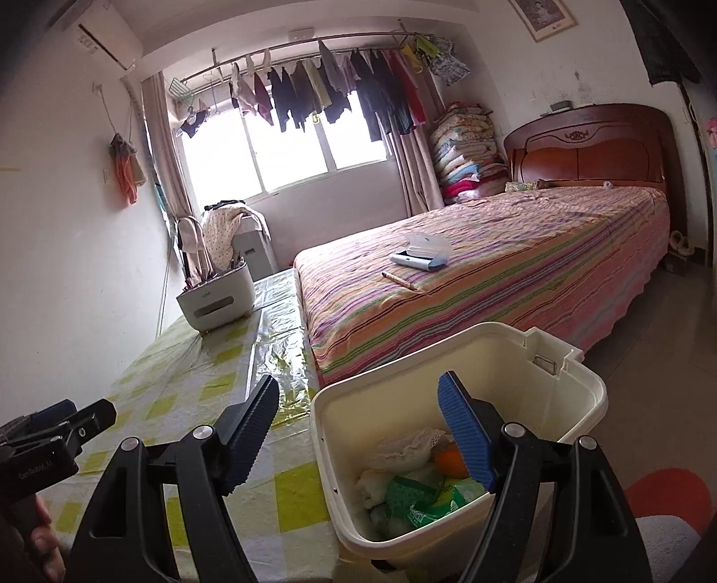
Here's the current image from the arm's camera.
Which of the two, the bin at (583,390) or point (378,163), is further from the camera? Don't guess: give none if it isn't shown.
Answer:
Point (378,163).
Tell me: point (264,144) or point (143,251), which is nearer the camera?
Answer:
Point (143,251).
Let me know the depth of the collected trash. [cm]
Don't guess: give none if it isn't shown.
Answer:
21.4 cm.
